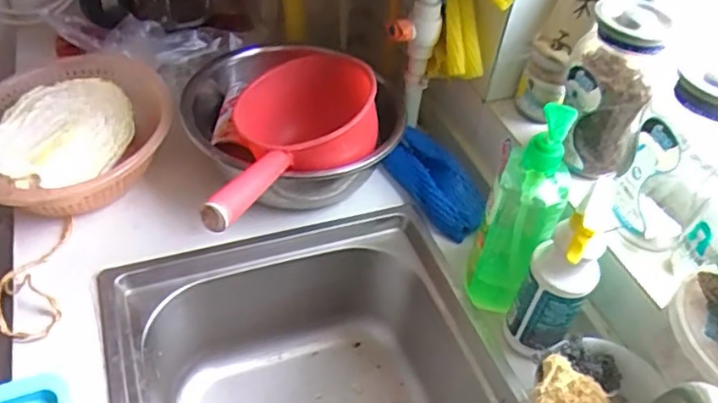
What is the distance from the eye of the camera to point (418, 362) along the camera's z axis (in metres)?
0.86

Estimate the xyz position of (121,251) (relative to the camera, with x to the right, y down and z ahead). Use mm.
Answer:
(-284, 60, 728)

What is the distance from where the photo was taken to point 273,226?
2.564 feet

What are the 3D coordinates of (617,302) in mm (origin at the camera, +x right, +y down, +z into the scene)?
(274, 107, 644)

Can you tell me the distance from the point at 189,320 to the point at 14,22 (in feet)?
2.09

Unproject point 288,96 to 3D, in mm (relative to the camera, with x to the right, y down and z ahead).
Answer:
(-95, -140, 814)

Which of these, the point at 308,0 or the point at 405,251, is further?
the point at 308,0

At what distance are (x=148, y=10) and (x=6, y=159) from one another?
1.598ft

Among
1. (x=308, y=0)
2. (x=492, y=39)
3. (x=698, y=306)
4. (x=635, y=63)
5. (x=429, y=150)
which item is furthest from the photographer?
(x=308, y=0)

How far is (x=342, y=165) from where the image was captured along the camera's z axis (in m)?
0.74

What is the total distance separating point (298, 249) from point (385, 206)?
0.437 ft

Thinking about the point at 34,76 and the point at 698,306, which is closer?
the point at 698,306

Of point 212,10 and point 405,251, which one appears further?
point 212,10

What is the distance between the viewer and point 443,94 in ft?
2.79

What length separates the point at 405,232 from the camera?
799mm

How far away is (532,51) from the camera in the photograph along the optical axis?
75.1 cm

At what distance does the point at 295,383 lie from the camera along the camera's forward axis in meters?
0.83

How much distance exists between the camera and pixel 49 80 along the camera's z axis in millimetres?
843

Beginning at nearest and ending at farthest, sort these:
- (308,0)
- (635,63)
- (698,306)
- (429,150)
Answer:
(698,306) → (635,63) → (429,150) → (308,0)

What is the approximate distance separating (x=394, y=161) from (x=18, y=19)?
2.255 feet

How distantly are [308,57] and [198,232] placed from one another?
27.7cm

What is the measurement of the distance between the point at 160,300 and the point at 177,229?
9.4 cm

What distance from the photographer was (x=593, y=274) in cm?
59.1
